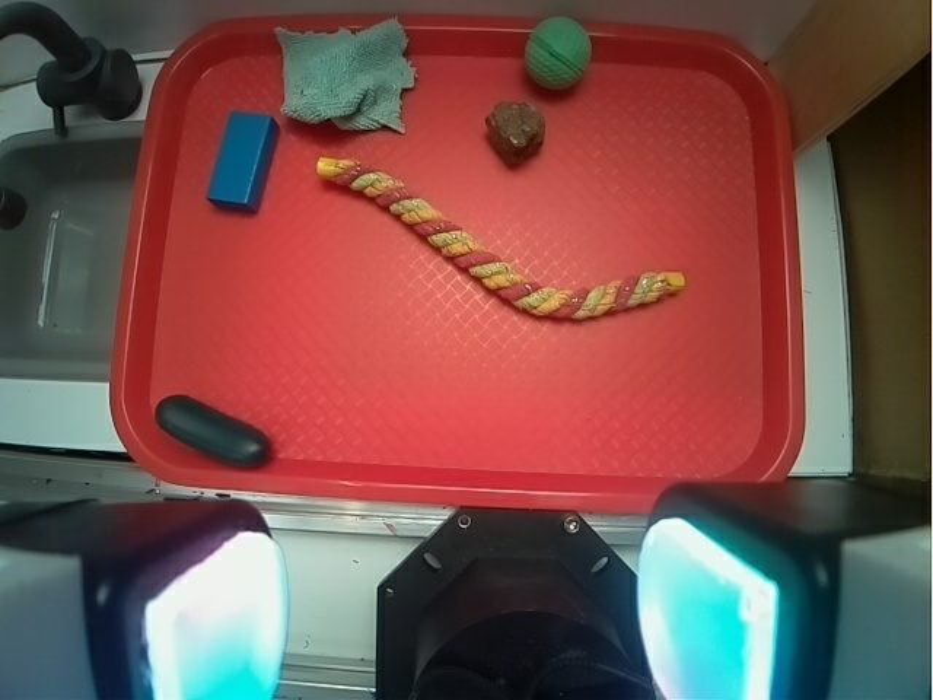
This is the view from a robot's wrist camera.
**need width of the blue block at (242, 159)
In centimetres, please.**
Around 4cm, I'd say.

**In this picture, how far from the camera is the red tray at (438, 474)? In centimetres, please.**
Maybe 31cm.

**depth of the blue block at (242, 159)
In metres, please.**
0.33m, roughly.

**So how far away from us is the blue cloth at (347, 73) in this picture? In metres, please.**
Around 0.33m.

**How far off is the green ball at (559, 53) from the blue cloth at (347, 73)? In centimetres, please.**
Best guess: 14cm.

